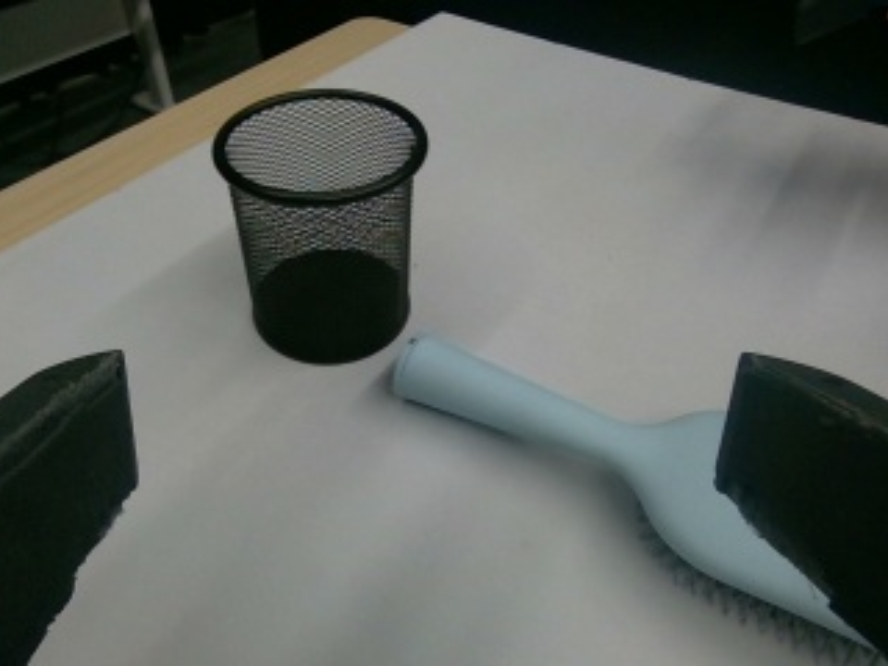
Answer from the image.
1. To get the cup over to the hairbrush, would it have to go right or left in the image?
Right
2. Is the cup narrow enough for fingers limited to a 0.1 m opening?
Yep
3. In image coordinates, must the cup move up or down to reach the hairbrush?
Down
